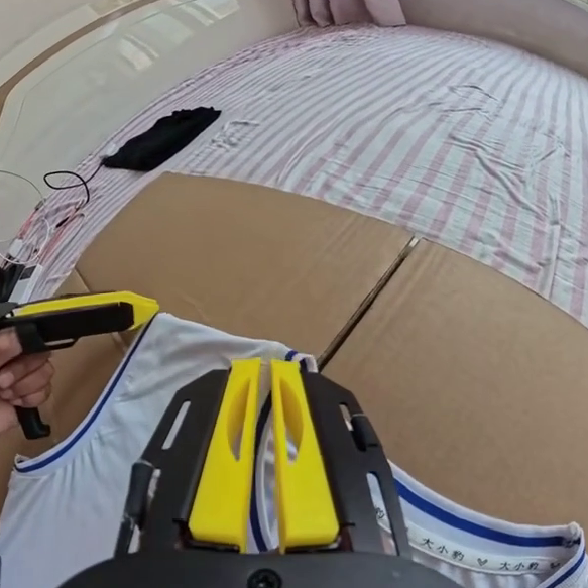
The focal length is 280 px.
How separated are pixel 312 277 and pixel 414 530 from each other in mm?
255

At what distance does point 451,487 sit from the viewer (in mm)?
165

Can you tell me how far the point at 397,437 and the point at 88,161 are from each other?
1.401 m

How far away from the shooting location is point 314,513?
0.174 ft

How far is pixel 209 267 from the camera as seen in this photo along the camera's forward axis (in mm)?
365

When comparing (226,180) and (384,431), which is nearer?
(384,431)

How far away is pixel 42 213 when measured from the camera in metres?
0.832

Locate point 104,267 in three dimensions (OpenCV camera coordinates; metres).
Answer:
(-0.351, -0.067, 0.464)

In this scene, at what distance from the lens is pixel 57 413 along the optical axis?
0.306 meters

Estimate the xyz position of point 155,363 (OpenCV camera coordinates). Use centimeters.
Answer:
(-15.9, 7.4, 29.3)

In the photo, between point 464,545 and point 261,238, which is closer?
point 464,545

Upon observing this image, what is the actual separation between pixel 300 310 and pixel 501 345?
197 mm

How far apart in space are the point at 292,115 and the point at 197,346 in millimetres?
637

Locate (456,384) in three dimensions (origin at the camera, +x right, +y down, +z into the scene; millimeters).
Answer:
(139, 69, 210)

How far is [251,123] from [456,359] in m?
0.731

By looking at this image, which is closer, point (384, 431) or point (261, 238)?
point (384, 431)

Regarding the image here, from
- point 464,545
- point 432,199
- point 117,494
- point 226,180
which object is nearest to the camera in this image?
point 464,545

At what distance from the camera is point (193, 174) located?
21.64 inches

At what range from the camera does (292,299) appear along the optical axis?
0.983 feet

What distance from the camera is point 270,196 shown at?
0.417m

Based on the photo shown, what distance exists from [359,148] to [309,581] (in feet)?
1.914

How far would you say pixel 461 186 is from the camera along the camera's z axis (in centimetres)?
39.7

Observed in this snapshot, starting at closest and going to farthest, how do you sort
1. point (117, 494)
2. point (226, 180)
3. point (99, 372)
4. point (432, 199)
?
1. point (117, 494)
2. point (99, 372)
3. point (432, 199)
4. point (226, 180)
